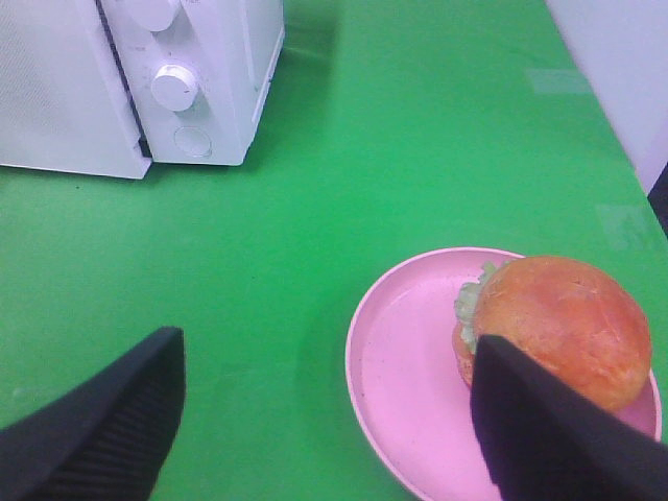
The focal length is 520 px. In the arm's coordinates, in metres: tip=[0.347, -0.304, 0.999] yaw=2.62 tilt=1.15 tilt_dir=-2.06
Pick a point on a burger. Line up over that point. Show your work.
Burger: pixel (552, 330)
Going straight down, the gripper lands: below the image
Offset right in the image ≈ 0.117 m
Offset up in the image ≈ 0.104 m
Image right, in the arm's axes = (cos(yaw), sin(yaw)) = (cos(2.62), sin(2.62)) = (-0.867, 0.498)
Image up, in the arm's axes = (-sin(yaw), cos(yaw)) = (-0.498, -0.867)
Move = offset right · image right + offset up · image up = 0.117 · (-0.867, 0.498) + 0.104 · (-0.498, -0.867) = (-0.153, -0.032) m
Goal = tip + move = (0.347, -0.304) + (-0.153, -0.032) = (0.194, -0.336) m
Length of the move = √((-0.153)² + (-0.032)²) = 0.156 m
Lined up before the move (within 0.02 m)? 0.156 ≥ 0.02, so no
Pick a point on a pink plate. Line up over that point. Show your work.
Pink plate: pixel (402, 366)
Going straight down, the gripper lands: below the image
Offset right in the image ≈ 0.039 m
Offset up in the image ≈ 0.134 m
Image right, in the arm's axes = (cos(yaw), sin(yaw)) = (cos(2.62), sin(2.62)) = (-0.867, 0.498)
Image up, in the arm's axes = (-sin(yaw), cos(yaw)) = (-0.498, -0.867)
Move = offset right · image right + offset up · image up = 0.039 · (-0.867, 0.498) + 0.134 · (-0.498, -0.867) = (-0.101, -0.097) m
Goal = tip + move = (0.347, -0.304) + (-0.101, -0.097) = (0.246, -0.401) m
Length of the move = √((-0.101)² + (-0.097)²) = 0.140 m
Lined up before the move (within 0.02 m)? 0.140 ≥ 0.02, so no
